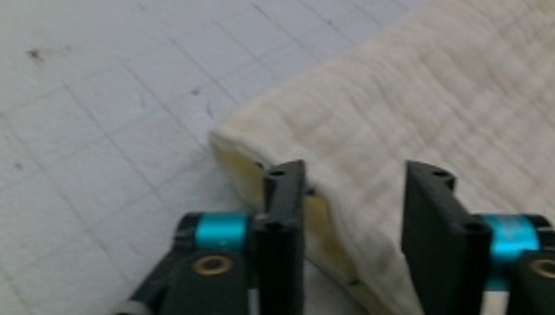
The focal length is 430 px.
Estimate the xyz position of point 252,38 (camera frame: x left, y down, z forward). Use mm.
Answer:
(9, -45, 165)

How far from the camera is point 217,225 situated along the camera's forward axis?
81 millimetres

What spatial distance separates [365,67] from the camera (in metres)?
0.156

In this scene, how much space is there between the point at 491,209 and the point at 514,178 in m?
0.020

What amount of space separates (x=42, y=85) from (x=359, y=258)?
0.110m

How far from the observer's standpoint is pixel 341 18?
0.180 meters

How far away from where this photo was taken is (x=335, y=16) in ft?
0.592

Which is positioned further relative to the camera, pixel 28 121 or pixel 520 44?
pixel 520 44

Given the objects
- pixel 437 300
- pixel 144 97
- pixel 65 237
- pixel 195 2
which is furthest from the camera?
pixel 195 2

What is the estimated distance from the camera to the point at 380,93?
15.0 cm

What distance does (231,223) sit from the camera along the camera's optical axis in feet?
0.264

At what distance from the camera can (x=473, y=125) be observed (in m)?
0.153

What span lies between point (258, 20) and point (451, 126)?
85mm

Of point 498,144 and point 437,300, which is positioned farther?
point 498,144

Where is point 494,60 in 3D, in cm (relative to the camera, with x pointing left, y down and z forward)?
(-9.4, -4.2, 17.8)

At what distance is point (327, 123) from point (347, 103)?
16mm

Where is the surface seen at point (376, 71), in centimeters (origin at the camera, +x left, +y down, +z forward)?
(-3.7, -3.1, 15.6)

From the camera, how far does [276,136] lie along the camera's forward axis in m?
0.118

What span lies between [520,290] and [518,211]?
8.4 centimetres

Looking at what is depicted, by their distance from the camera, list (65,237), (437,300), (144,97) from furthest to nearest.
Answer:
(144,97) > (65,237) > (437,300)

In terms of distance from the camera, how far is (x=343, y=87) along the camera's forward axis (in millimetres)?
148

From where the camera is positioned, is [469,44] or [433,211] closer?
[433,211]

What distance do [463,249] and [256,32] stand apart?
0.409 ft
